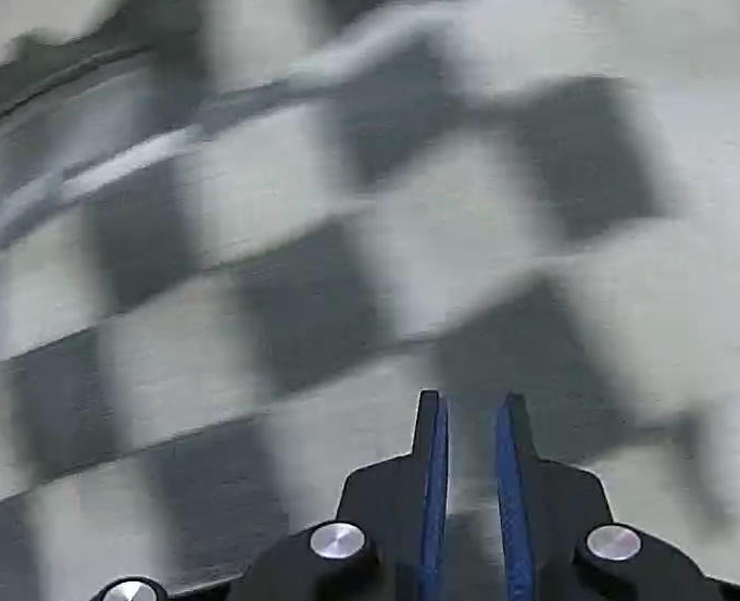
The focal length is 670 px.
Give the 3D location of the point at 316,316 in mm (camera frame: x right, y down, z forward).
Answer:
(-18, 5, 225)

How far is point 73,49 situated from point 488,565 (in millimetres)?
307

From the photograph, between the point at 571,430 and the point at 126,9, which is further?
the point at 126,9

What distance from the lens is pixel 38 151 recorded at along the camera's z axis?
300mm

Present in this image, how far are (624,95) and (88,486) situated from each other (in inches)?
9.80

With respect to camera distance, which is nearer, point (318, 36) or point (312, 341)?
point (312, 341)

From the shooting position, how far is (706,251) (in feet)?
0.68

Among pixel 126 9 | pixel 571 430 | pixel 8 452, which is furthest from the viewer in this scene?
pixel 126 9

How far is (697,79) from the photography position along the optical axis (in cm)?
22.5

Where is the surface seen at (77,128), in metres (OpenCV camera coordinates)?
(-0.143, -0.079, 0.295)

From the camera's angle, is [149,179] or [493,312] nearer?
[493,312]

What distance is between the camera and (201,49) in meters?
0.28

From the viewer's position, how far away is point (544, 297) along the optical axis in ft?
0.69

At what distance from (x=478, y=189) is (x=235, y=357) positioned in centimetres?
10.1

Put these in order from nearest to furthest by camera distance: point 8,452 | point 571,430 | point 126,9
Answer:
1. point 571,430
2. point 8,452
3. point 126,9

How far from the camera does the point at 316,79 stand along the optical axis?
10.02 inches

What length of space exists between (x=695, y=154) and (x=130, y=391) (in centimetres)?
22.3

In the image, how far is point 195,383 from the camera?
0.754 feet

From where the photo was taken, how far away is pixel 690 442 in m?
0.19

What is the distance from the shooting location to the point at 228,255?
0.24 meters

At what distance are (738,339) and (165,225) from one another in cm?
21.1

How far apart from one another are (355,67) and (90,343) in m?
0.15

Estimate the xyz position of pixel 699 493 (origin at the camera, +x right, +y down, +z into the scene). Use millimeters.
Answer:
(102, 63, 188)
